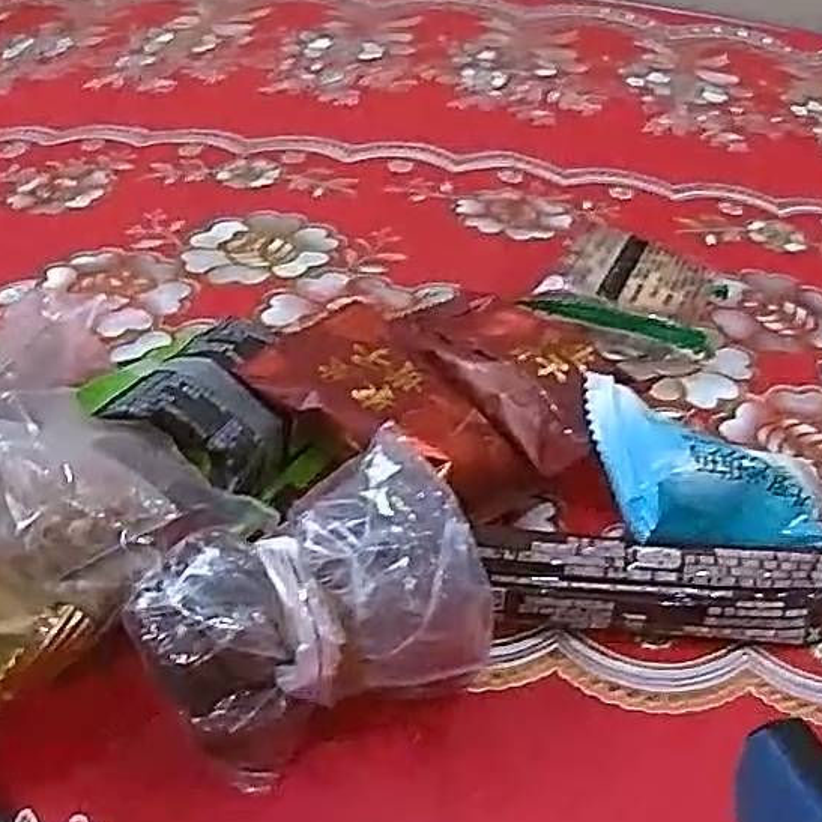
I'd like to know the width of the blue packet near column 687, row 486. Roughly 2.8 cm.
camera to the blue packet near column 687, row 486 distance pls Roughly 21.3 cm.
